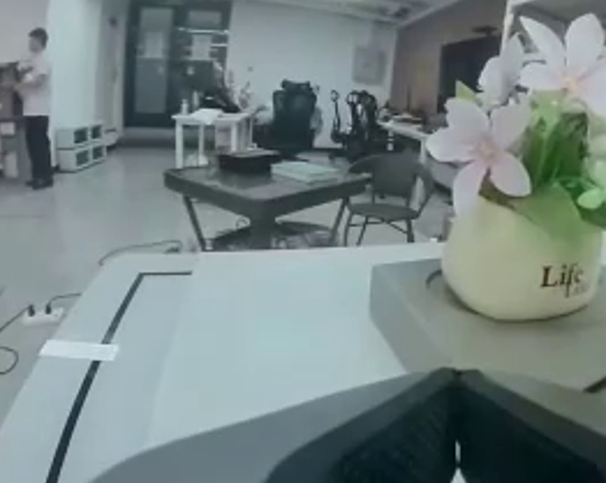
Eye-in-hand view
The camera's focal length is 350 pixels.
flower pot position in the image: (535, 262)
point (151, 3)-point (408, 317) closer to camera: point (408, 317)
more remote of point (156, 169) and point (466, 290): point (156, 169)
